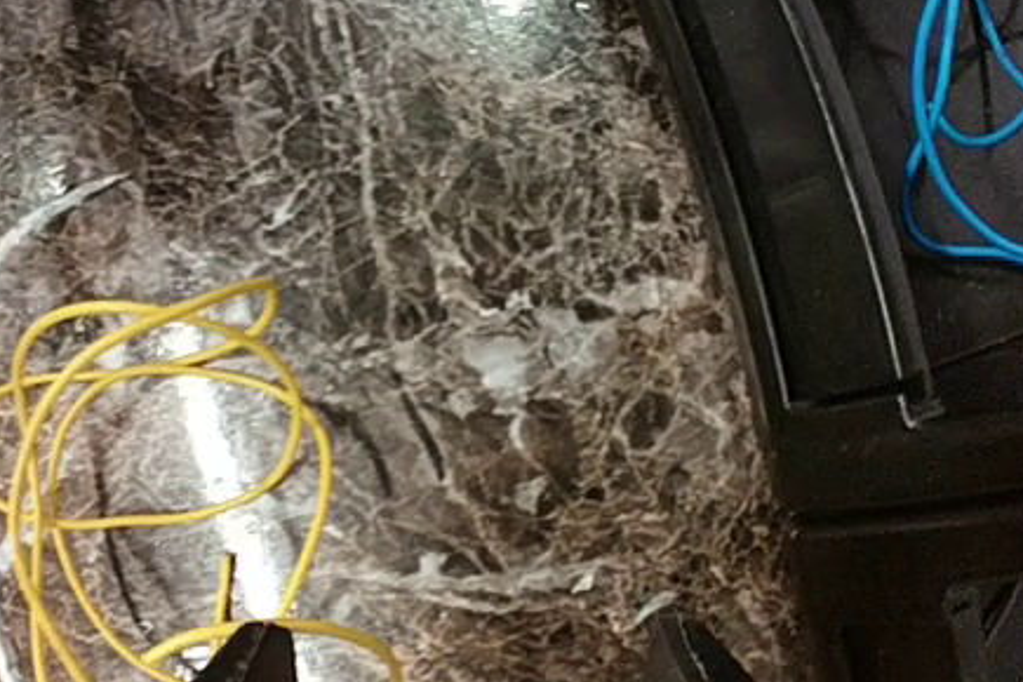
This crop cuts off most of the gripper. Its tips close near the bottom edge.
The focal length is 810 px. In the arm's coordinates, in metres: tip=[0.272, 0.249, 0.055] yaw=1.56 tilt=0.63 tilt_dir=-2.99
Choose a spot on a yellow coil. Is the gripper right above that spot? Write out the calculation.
Yellow coil: pixel (57, 398)
Spot straight below the gripper: (501, 585)
Error right in the picture ~ -0.094 m
Error up in the picture ~ 0.032 m
Picture right, in the arm's axes = (cos(yaw), sin(yaw)) = (cos(1.56), sin(1.56)) = (0.011, 1.000)
Picture up, in the arm's axes = (-sin(yaw), cos(yaw)) = (-1.000, 0.011)
Move = error right * picture right + error up * picture up = -0.094 * (0.011, 1.000) + 0.032 * (-1.000, 0.011) = (-0.033, -0.094) m
Goal = tip + move = (0.272, 0.249) + (-0.033, -0.094) = (0.239, 0.155) m
Length of the move = sqrt((-0.033)**2 + (-0.094)**2) = 0.100 m
Lined up (within 0.02 m)? 0.100 >= 0.02, so no
